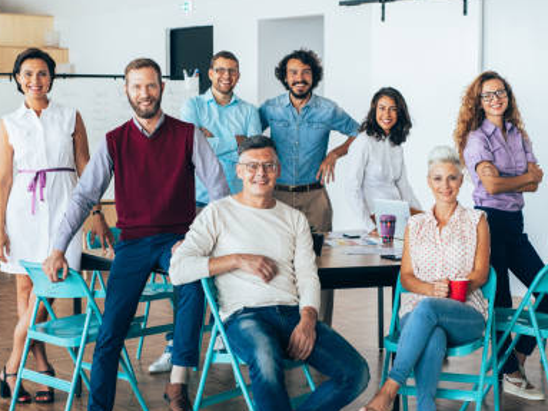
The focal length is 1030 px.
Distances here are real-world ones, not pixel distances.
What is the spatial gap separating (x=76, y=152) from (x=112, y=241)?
1.62ft

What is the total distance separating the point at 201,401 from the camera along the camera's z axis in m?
4.31

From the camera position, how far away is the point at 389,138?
6.02 metres

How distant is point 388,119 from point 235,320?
2.21m

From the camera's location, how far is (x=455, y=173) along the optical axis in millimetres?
4582

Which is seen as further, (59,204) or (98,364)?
(59,204)

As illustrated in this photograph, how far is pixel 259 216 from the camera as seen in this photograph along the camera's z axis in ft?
14.1

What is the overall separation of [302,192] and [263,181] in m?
1.90

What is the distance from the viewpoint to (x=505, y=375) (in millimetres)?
5366

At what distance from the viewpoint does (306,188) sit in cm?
614

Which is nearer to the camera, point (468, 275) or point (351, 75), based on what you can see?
point (468, 275)

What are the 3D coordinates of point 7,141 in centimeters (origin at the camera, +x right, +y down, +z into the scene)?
(-132, -32, 520)

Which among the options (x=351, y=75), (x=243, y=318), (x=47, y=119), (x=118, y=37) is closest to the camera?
(x=243, y=318)

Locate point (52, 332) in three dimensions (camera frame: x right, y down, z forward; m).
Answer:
(-1.00, 0.58, 4.72)

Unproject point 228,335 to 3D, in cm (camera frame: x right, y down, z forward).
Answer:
(-18, 52, 415)

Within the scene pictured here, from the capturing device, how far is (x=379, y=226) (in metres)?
5.13

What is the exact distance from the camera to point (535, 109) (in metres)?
7.93

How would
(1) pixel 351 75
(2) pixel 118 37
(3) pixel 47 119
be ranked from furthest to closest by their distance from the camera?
(2) pixel 118 37 > (1) pixel 351 75 > (3) pixel 47 119

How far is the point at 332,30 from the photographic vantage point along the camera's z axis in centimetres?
987

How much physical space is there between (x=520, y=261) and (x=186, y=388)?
1.88 m

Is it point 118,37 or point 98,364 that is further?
point 118,37

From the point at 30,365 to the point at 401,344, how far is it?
224 centimetres

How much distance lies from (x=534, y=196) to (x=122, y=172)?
14.5ft
